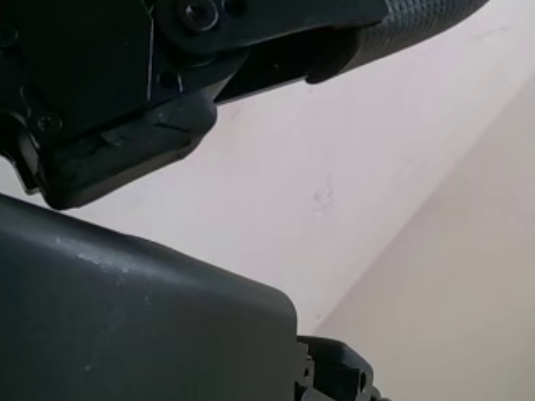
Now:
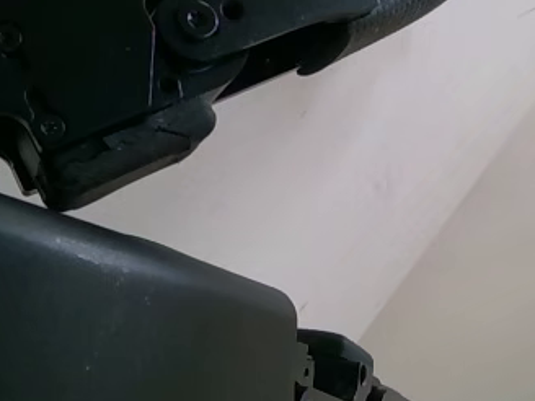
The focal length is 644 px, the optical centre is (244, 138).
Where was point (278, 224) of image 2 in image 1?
[206, 224]
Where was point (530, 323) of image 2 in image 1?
[475, 344]
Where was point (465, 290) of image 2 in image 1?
[413, 308]
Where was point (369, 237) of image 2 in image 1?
[308, 245]
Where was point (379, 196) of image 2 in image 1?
[319, 205]
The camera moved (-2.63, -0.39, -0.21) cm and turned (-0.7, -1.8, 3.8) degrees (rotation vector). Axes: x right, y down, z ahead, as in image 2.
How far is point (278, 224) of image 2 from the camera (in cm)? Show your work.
Match in image 1: (206, 224)
Lens distortion: small
Without the rotation = (206, 224) rotated by (0.7, 1.8, -3.8) degrees = (232, 218)
Disparity in x = 232 - 278 = -46 px
Pixels from centre = 232 - 244 = -12 px
Depth = (focal length * move right - pixels from centre * move ahead) / disparity = (644 * (-2.63) - (-12) * (-0.21)) / (-46) = (-1693.72 - 2.52) / (-46) = -1696.24 / (-46) = 36.9 cm
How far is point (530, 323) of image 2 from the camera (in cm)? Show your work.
Match in image 1: (475, 344)
Lens distortion: small
Without the rotation = (475, 344) rotated by (0.7, 1.8, -3.8) degrees = (510, 321)
Disparity in x = 510 - 530 = -20 px
Pixels from centre = 510 - 244 = 266 px
Depth = (focal length * move right - pixels from centre * move ahead) / disparity = (644 * (-2.63) - 266 * (-0.21)) / (-20) = (-1693.72 - (-55.86)) / (-20) = -1637.86 / (-20) = 81.9 cm
